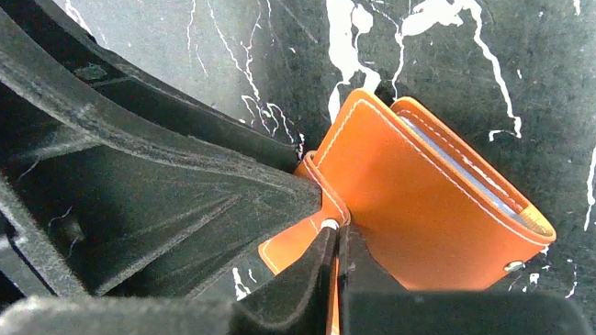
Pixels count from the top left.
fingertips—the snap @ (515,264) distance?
It's 63 millimetres.

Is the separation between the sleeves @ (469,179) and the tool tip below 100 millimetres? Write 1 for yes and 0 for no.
1

